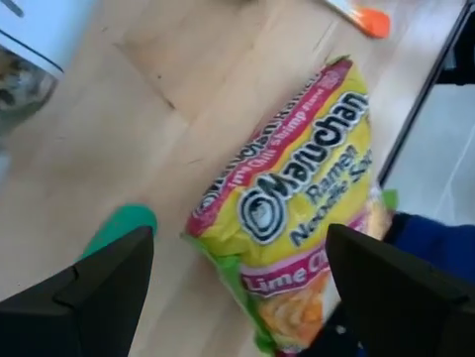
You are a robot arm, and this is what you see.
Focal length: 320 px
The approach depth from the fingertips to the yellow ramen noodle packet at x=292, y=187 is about 2.6 centimetres.
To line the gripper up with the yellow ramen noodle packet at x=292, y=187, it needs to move 2.3 centimetres right.
